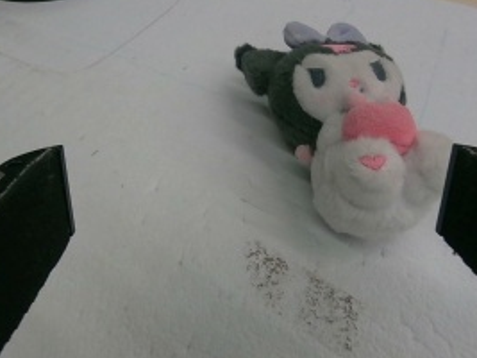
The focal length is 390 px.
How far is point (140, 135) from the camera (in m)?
0.22
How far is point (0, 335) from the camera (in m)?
0.07
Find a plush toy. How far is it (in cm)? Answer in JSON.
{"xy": [343, 126], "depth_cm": 15.3}
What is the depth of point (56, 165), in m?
0.09
